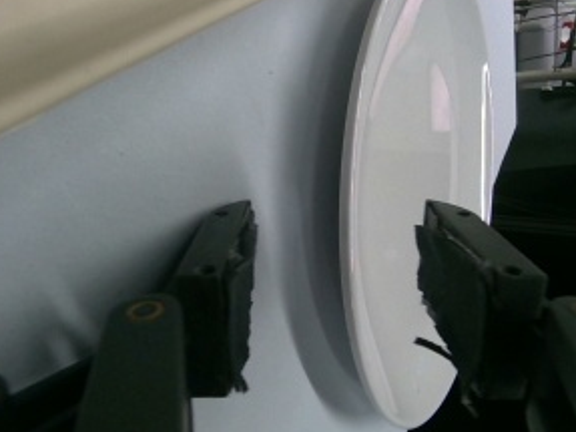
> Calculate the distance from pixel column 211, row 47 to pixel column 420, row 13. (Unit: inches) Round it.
Roughly 5 inches
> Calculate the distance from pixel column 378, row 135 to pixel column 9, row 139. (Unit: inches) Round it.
Roughly 5 inches
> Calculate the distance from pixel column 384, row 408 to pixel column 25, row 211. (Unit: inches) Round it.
Roughly 5 inches
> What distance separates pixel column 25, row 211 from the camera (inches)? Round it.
Roughly 3 inches
